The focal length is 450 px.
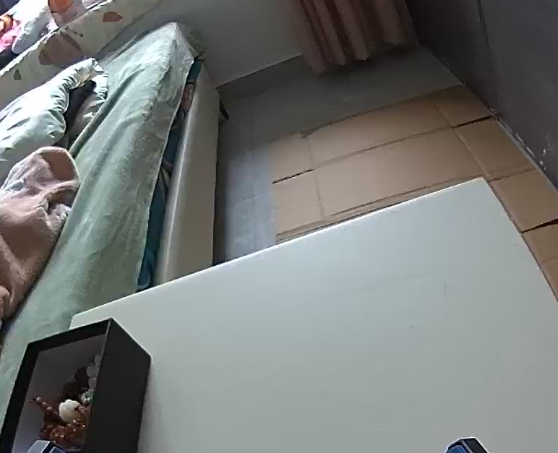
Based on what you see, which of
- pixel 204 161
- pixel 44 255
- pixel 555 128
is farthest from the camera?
pixel 204 161

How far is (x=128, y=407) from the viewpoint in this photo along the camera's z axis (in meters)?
0.308

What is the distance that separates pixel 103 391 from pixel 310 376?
0.494 feet

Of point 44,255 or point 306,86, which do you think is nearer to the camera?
point 44,255

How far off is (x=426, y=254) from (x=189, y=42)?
56.82 inches

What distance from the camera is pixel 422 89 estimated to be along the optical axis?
1.407 m

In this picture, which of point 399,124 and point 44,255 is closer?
point 44,255

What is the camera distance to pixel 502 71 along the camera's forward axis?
988 millimetres

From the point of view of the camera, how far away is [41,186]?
68.5 centimetres

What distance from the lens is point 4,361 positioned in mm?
446

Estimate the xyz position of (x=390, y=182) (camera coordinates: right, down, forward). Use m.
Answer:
(0.286, -0.120, 1.125)

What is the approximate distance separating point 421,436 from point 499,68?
1061 mm

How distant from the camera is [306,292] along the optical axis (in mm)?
354

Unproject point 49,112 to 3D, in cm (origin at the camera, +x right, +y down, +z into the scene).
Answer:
(-49.7, -27.6, 87.8)

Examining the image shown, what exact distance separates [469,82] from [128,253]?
1166 millimetres

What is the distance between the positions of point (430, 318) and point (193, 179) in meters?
0.837

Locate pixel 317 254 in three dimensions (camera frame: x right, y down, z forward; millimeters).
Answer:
(33, 24, 379)

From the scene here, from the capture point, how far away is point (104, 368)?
298 mm

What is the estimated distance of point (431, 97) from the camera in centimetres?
135.2

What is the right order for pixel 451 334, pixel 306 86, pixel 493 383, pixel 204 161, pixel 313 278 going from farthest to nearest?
pixel 306 86 → pixel 204 161 → pixel 313 278 → pixel 451 334 → pixel 493 383

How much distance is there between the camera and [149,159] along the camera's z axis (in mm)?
859

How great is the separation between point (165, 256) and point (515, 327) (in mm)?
628

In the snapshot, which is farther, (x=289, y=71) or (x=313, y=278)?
(x=289, y=71)
